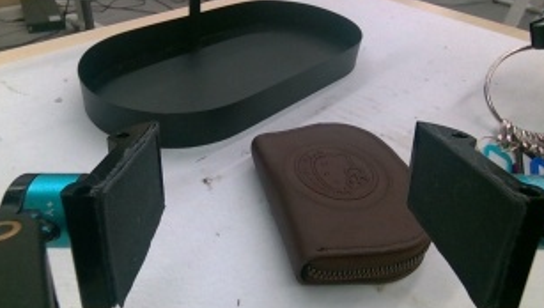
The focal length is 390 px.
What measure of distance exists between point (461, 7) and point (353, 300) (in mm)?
3058

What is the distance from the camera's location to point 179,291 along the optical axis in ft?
0.62

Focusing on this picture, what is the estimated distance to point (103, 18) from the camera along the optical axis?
2.04 m

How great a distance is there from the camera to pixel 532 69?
44.5cm

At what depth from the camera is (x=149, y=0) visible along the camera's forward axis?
2327 mm

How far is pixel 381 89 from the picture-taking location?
1.222 ft

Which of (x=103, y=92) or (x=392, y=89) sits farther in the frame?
(x=392, y=89)

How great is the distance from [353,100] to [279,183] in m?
0.16

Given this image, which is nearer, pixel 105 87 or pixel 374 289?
pixel 374 289

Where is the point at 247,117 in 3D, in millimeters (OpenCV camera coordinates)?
(-19, -28, 290)

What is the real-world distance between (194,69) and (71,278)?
0.23m

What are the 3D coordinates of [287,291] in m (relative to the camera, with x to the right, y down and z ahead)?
(0.008, 0.069, 0.195)

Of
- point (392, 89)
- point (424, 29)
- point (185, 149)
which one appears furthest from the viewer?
point (424, 29)

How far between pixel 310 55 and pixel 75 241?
0.37 m

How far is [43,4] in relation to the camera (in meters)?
1.98

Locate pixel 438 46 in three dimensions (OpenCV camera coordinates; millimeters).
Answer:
(202, -131, 473)

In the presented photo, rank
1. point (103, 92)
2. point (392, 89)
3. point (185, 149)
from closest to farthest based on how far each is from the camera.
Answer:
point (185, 149), point (103, 92), point (392, 89)

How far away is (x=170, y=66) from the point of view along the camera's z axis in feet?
1.20

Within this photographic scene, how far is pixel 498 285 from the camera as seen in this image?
0.08 m

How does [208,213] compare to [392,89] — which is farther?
[392,89]

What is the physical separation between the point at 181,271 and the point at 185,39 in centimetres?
27.2

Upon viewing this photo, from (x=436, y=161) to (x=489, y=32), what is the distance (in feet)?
1.72

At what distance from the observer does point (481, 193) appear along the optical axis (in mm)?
82
